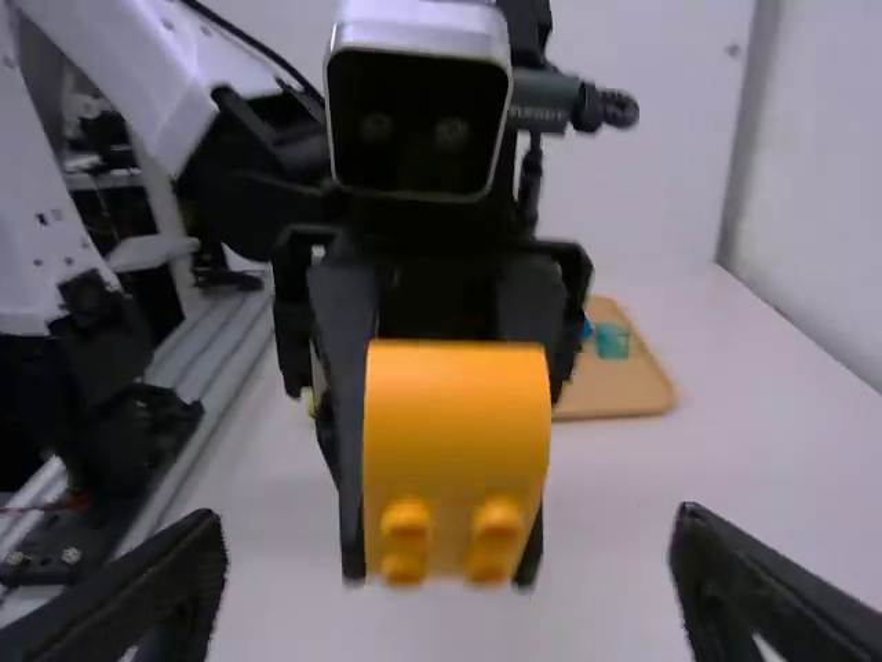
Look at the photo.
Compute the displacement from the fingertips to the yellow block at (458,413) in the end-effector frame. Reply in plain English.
0.2cm to the right, 2.0cm up and 0.8cm forward in the hand's frame.

